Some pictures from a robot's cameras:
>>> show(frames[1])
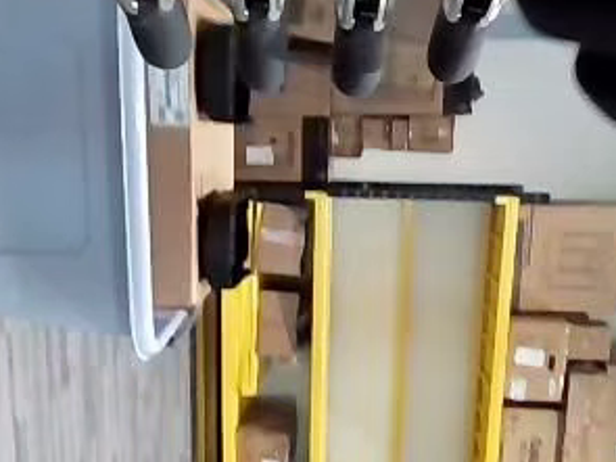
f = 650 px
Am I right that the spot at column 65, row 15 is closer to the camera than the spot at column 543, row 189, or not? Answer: Yes
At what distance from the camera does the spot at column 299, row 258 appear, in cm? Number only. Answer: 233.6
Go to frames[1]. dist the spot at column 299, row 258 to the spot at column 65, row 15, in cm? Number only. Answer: 167.1
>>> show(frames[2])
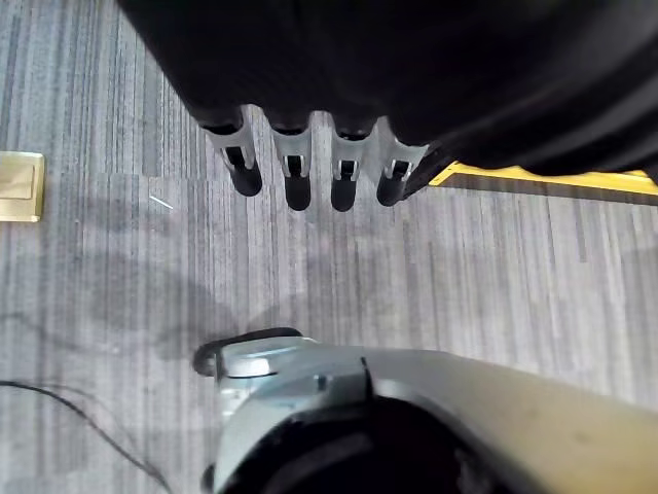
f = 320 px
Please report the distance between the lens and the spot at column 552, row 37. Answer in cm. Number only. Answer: 4.9
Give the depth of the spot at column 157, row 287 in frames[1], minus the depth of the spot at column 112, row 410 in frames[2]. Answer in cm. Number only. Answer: 23.4
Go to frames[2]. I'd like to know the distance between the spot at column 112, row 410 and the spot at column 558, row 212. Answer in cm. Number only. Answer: 97.4
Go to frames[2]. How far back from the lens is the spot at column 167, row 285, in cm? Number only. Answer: 54.6
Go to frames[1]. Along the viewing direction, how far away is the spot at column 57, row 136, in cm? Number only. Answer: 73.3
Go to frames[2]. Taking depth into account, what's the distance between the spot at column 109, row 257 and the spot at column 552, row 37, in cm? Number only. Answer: 62.7
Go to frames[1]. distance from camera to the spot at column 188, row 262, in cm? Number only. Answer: 75.1
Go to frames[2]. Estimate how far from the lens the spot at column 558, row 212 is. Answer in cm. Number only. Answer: 72.8
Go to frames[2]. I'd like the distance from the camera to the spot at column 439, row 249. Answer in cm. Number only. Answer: 66.7
